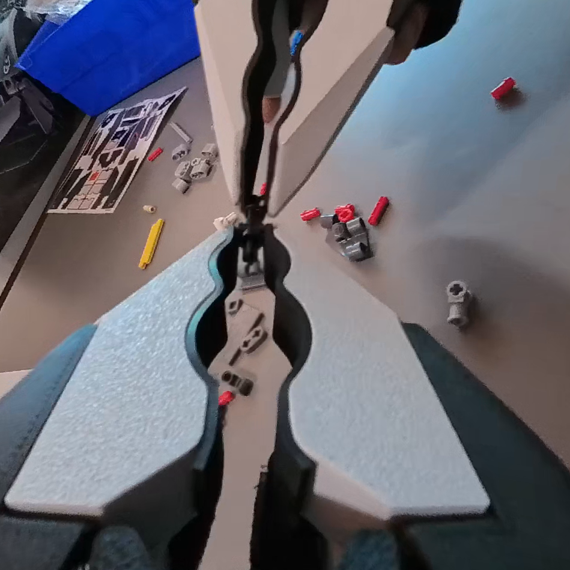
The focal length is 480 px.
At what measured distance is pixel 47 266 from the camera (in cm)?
45.2

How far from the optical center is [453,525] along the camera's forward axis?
6.4 cm

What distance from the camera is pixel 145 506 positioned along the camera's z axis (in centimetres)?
6.5

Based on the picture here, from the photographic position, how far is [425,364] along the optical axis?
0.287ft

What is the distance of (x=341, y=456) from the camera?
70mm

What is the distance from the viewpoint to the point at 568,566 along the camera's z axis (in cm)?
6.0

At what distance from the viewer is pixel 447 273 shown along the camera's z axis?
8.11 inches
